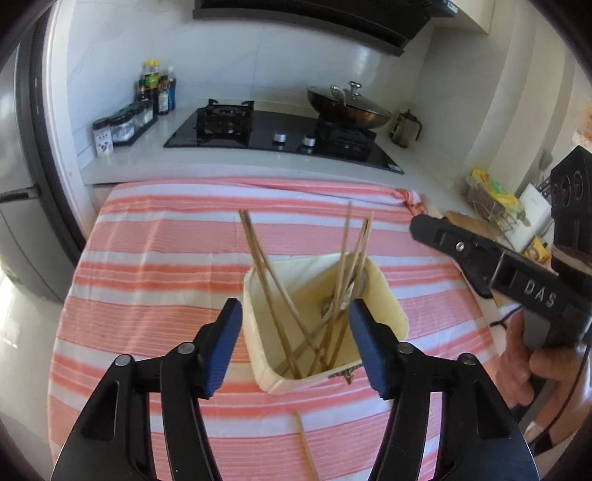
1. What's the distance from my viewpoint to pixel (439, 231)?
1: 2 cm
2: 12 cm
3: 6 cm
4: 3 cm
2: 12 cm
2. Let me check the distance from pixel (111, 189) to pixel (229, 256).
1: 43 cm
2: 23 cm
3: 82 cm
1: 43 cm
3. How far away does pixel (485, 315) sit from the point where this was shot?
1: 38 cm
2: 18 cm
1: 38 cm
